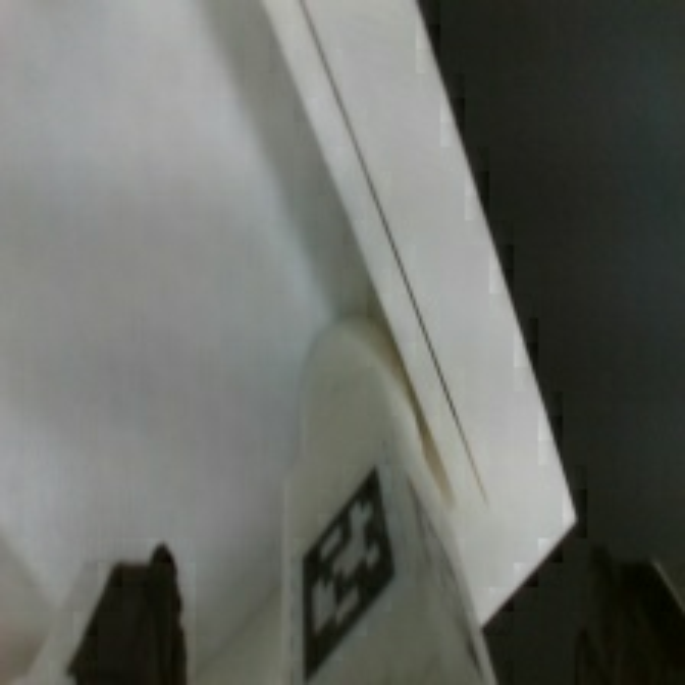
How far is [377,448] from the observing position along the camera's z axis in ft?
0.347

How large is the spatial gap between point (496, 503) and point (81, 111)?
125mm

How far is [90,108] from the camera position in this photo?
0.410 feet

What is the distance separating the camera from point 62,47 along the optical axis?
0.121 meters

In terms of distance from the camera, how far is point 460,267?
11.8 centimetres

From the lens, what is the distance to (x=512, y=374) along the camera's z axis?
0.414 feet

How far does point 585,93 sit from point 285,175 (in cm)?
8.7

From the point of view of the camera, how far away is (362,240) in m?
0.113

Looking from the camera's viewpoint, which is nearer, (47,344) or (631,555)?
(47,344)

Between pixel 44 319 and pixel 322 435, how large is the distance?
0.081 metres

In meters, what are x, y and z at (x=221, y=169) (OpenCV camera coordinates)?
(-0.034, -0.026, 0.131)

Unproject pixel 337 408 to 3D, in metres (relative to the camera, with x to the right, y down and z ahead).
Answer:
(-0.002, 0.010, 0.126)

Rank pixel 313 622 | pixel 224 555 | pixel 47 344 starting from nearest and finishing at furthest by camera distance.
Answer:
pixel 313 622
pixel 47 344
pixel 224 555

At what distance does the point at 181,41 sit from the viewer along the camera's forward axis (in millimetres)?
123

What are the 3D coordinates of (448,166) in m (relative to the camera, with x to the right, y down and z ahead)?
(0.023, -0.022, 0.112)

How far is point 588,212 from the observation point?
0.486 ft

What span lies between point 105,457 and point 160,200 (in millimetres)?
49

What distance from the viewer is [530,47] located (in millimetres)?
135

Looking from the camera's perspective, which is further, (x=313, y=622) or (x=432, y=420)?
(x=432, y=420)

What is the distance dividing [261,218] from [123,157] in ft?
0.120

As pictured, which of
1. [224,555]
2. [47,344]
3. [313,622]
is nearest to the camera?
[313,622]

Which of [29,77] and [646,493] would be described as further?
[646,493]
